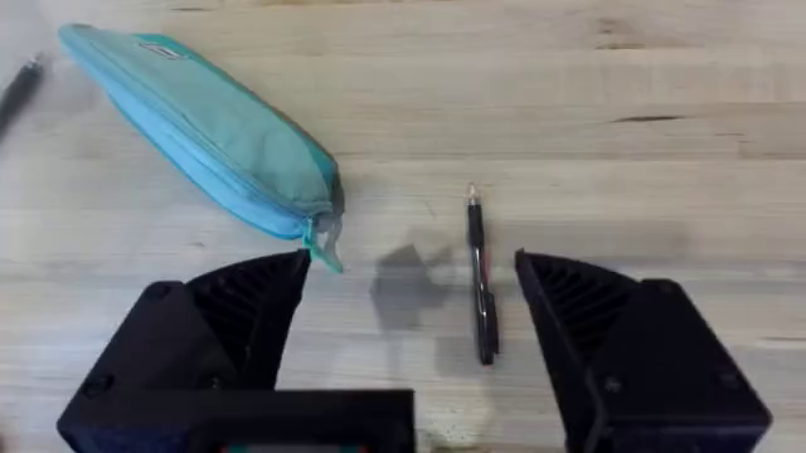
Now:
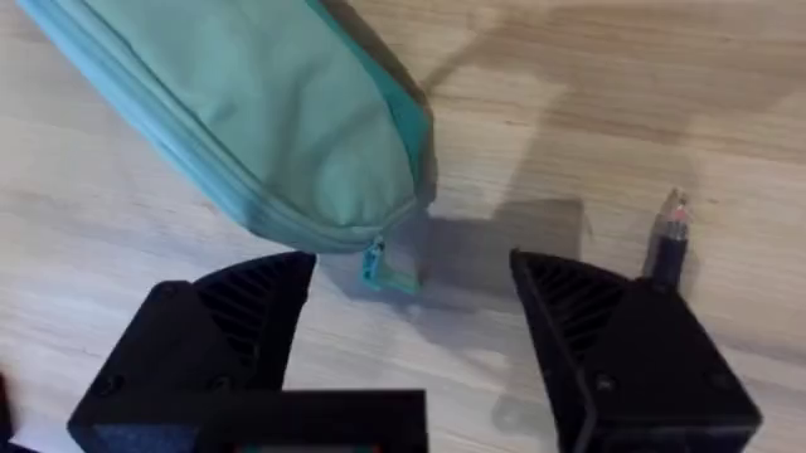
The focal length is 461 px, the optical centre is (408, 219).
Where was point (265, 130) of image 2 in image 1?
[248, 152]
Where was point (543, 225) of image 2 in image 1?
[407, 215]
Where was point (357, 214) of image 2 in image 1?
[297, 196]
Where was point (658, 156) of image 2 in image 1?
[456, 167]
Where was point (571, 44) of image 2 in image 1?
[401, 119]
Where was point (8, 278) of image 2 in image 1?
[25, 337]
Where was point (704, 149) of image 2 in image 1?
[477, 159]
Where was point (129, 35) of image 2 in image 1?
[184, 112]
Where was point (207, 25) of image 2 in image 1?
[218, 111]
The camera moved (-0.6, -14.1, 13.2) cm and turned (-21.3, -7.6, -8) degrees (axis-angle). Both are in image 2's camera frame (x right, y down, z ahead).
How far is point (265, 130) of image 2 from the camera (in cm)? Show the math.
In image 1: (248, 152)
Lens distortion: small
Corrected for the turn = (248, 152) rotated by (21.3, 7.6, 8) degrees = (321, -57)
Parallax in y = -57 − 130 = -187 px
Pixels from centre = -57 − 219 = -276 px
Depth = (focal length × move down − pixels from centre × move ahead) / parallax = (461 × (-14.1) − (-276) × 13.2) / (-187) = (-6500.1 − (-3643.2)) / (-187) = -2856.9 / (-187) = 15.3 cm
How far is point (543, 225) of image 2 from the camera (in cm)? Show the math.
In image 1: (407, 215)
Lens distortion: small
Corrected for the turn = (407, 215) rotated by (21.3, 7.6, 8) degrees = (485, 39)
Parallax in y = 39 − 225 = -186 px
Pixels from centre = 39 − 219 = -180 px
Depth = (focal length × move down − pixels from centre × move ahead) / parallax = (461 × (-14.1) − (-180) × 13.2) / (-186) = (-6500.1 − (-2376)) / (-186) = -4124.1 / (-186) = 22.2 cm
